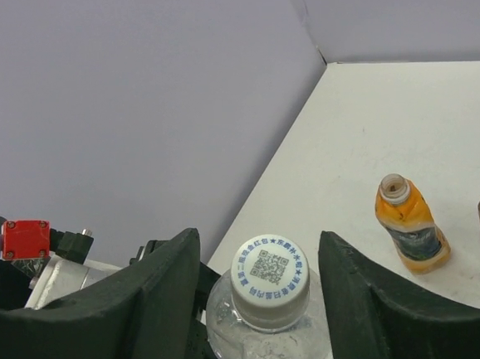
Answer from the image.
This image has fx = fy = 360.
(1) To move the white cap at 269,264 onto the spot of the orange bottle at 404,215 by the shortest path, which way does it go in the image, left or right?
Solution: Right.
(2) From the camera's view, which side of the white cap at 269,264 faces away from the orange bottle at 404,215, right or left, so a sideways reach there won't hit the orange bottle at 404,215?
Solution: Left.
